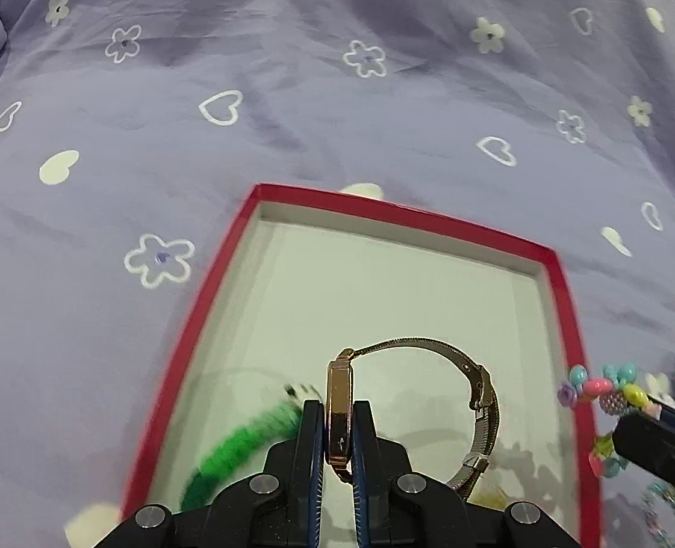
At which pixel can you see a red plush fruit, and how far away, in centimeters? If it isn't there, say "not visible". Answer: not visible
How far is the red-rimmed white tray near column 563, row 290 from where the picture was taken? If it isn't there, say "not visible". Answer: 21.3 centimetres
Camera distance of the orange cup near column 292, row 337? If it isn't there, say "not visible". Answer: not visible
